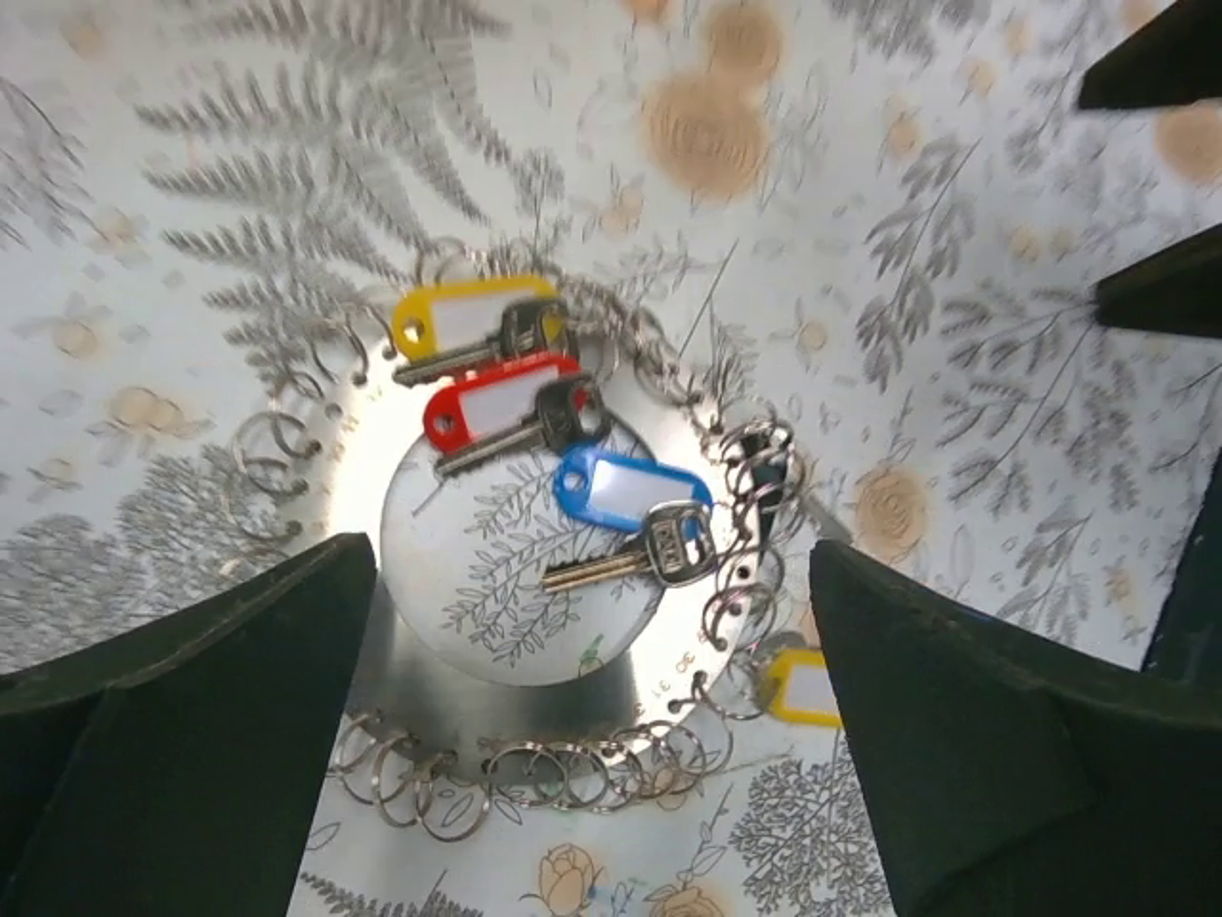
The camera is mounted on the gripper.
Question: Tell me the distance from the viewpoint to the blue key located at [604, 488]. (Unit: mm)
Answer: Around 226 millimeters.

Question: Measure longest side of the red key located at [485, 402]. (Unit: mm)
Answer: Around 48 millimeters.

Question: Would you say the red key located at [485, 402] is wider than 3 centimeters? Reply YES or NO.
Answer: NO.

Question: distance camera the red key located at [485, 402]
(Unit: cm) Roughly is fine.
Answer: Around 22 centimeters.

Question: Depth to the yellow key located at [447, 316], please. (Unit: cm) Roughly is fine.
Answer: Around 21 centimeters.

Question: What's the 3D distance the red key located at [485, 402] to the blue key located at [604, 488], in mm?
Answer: Around 44 millimeters.

